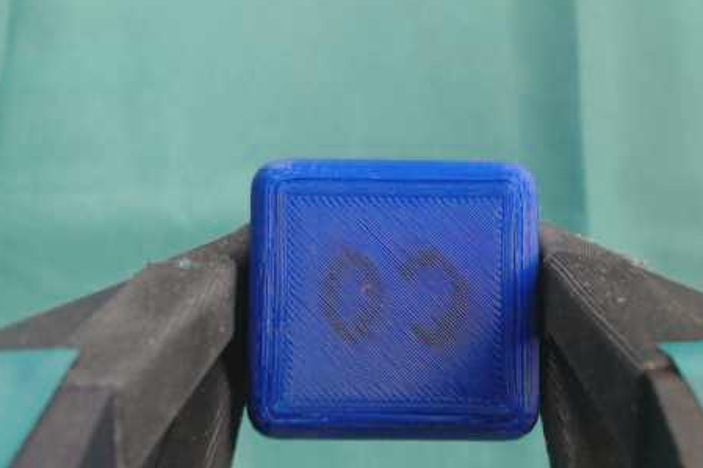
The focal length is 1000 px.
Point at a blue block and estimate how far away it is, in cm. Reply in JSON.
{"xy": [395, 270], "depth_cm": 14.4}
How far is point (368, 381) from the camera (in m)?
0.141
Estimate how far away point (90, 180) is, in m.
0.395
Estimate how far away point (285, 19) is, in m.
0.417
